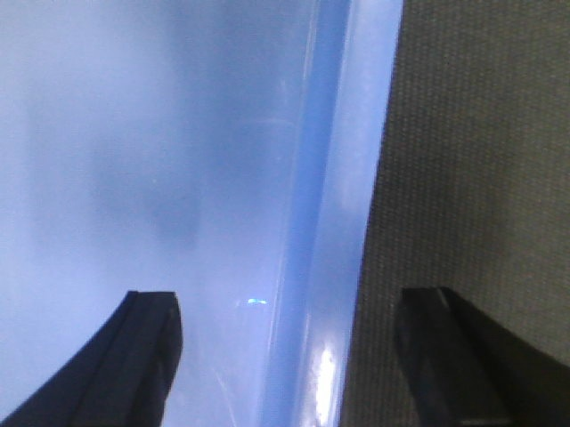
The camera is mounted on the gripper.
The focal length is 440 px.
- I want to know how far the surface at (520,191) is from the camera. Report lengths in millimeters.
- 167 millimeters or so.
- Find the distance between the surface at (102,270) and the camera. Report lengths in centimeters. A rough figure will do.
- It's about 17 centimeters away.
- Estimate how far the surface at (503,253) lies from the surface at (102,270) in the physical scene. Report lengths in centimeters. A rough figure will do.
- 15 centimeters
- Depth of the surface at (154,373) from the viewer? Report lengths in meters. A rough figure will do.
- 0.09 meters.
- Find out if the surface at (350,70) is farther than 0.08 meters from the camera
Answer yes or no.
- yes
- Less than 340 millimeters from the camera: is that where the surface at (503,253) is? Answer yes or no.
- yes
